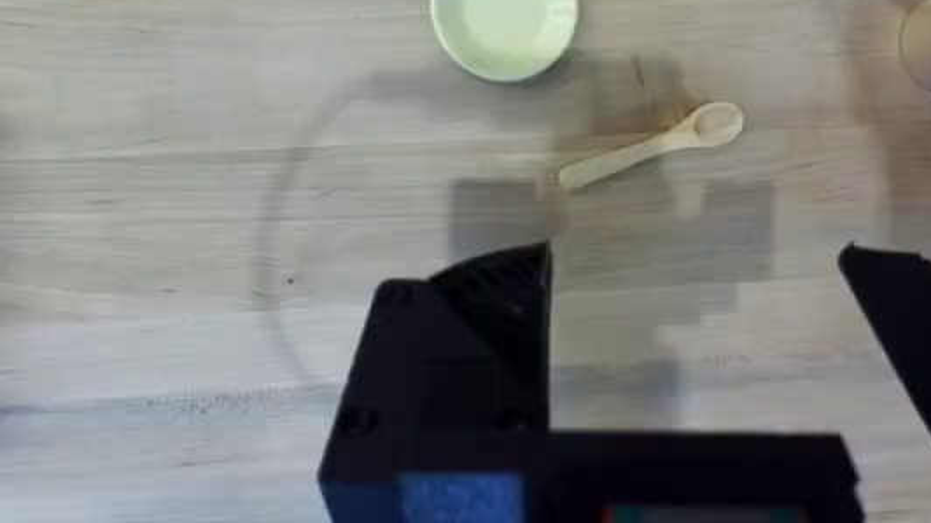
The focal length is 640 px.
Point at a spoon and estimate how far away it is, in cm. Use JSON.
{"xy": [709, 128], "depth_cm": 36.9}
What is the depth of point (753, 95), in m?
0.372
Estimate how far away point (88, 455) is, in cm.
37.1
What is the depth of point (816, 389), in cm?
39.6
